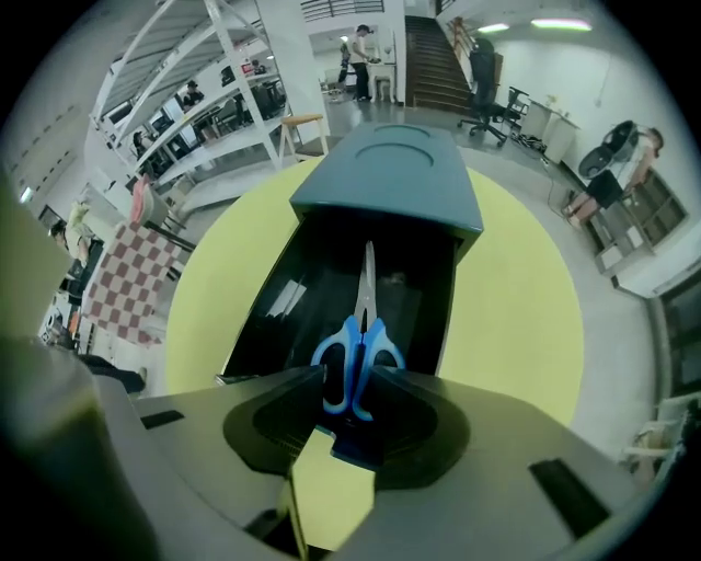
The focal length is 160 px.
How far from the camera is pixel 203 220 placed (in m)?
1.406

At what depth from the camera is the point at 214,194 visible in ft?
4.239

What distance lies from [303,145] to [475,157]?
148.0 centimetres

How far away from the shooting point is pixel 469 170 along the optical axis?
0.220 meters

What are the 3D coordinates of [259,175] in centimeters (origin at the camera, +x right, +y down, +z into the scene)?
(-85.1, -101.4, 126.9)

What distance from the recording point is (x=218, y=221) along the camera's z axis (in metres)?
0.224

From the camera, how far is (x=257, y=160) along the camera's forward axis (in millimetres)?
1439

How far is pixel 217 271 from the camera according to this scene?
0.597 ft

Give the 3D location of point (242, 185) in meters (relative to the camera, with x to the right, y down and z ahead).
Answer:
(-1.001, -0.916, 1.245)

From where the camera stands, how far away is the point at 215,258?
0.192 metres

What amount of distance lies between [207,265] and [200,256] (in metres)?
0.029

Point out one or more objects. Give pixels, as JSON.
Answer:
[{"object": "box", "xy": [389, 176]}]

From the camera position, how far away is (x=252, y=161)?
4.768 feet
